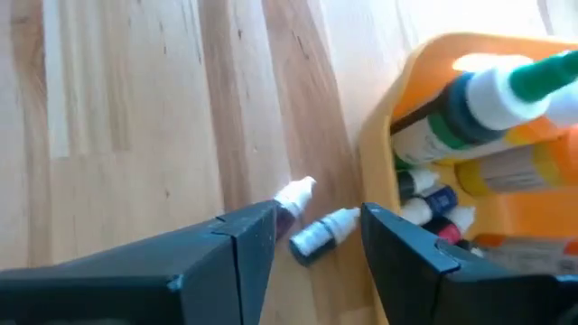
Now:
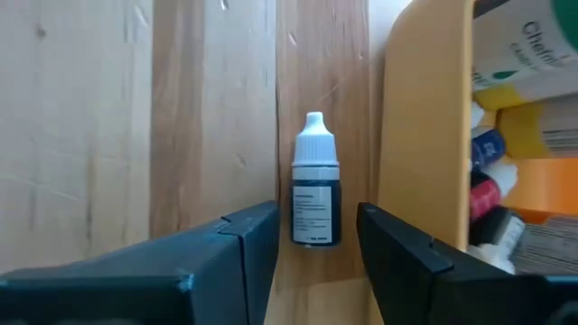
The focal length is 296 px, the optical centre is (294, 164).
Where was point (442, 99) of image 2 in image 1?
[385, 188]
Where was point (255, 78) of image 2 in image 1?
[278, 185]
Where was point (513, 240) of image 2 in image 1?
hidden
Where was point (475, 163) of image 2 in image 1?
[435, 211]
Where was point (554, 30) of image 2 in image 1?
[440, 140]
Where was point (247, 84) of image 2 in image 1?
[274, 190]
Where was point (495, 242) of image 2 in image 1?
hidden
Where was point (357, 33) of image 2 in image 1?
[338, 139]
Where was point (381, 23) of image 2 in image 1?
[354, 127]
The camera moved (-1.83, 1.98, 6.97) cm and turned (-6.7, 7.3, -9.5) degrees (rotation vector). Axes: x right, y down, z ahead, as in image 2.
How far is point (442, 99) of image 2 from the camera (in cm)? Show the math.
Same point in image 1: (385, 188)
Lens distortion: small
Without the rotation = (385, 188) rotated by (6.7, -7.3, 9.5) degrees = (343, 164)
Parallax in x = 343 − 442 = -99 px
Pixels from centre = 343 − 294 = 49 px
Depth = (focal length × move right − pixels from centre × move ahead) / parallax = (296 × (-1.83) − 49 × 6.97) / (-99) = (-541.68 − 341.53) / (-99) = -883.21 / (-99) = 8.9 cm
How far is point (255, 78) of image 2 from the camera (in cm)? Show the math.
Same point in image 1: (278, 185)
Lens distortion: small
Without the rotation = (278, 185) rotated by (6.7, -7.3, 9.5) degrees = (239, 144)
Parallax in y = 144 − 78 = 66 px
Pixels from centre = 144 − 164 = -20 px
Depth = (focal length × move down − pixels from centre × move ahead) / parallax = (296 × 1.98 − (-20) × 6.97) / 66 = (586.08 − (-139.4)) / 66 = 725.48 / 66 = 11.0 cm
